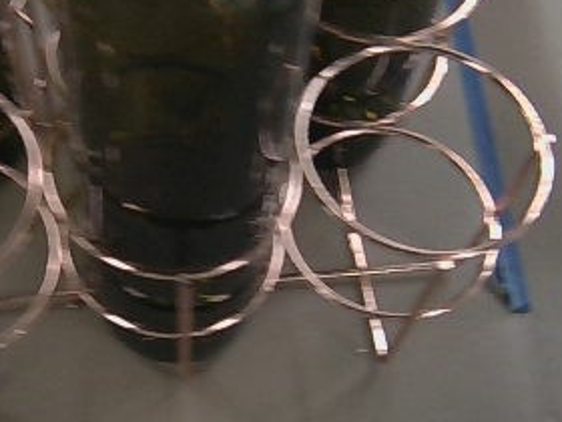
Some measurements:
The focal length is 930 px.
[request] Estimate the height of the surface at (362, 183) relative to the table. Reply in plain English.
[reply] Its height is 0.0 inches.
